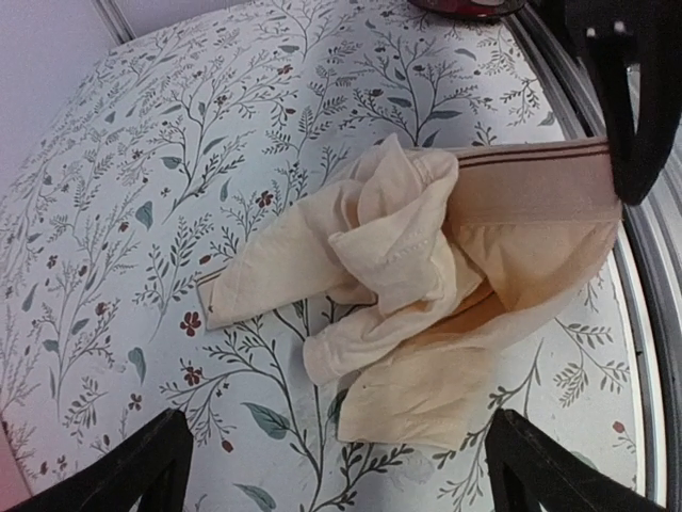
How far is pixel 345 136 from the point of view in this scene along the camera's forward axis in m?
0.28

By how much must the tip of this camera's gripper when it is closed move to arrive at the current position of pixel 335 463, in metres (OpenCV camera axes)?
(-0.002, 0.059, 0.075)

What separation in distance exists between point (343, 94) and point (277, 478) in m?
0.30

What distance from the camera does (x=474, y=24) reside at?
1.153 feet

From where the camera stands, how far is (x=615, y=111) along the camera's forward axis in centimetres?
9.7

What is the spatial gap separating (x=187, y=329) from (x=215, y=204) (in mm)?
101

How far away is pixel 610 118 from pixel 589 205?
0.125 feet

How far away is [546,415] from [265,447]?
6.04 inches

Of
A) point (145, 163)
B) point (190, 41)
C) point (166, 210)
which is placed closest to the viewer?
point (166, 210)

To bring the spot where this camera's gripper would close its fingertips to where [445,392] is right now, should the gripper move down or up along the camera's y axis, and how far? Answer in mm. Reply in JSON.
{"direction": "down", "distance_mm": 22}

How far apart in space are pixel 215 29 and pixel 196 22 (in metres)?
0.09

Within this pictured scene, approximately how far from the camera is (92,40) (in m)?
0.52

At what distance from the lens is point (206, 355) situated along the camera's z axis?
0.695ft

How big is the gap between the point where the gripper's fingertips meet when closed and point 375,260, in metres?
0.07

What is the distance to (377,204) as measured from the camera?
0.530ft

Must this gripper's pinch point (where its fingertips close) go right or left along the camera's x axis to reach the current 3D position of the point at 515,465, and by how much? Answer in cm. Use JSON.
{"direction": "right", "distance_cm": 4.6}

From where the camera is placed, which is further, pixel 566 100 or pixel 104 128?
pixel 104 128

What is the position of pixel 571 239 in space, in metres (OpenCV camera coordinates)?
(0.101, -0.005, 0.136)

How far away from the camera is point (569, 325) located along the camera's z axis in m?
0.18

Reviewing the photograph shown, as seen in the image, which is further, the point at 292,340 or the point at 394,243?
the point at 292,340

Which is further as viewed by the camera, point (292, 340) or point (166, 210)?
point (166, 210)

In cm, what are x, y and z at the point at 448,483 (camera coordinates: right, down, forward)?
(5.6, 11.8, 15.3)

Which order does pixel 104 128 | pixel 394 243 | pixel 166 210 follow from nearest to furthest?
1. pixel 394 243
2. pixel 166 210
3. pixel 104 128

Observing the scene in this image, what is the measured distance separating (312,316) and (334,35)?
33.4cm

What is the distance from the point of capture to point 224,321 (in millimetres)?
212

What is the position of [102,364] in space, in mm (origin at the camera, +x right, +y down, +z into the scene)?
(-173, 83, 221)

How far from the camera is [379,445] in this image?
170mm
